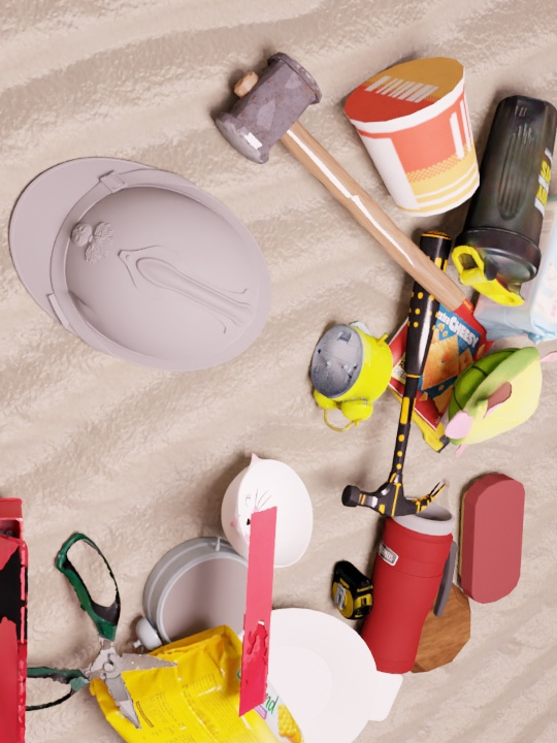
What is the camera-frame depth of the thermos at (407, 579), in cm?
115.3
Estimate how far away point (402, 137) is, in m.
0.916
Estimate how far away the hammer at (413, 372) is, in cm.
105.3
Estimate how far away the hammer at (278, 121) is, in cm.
96.0
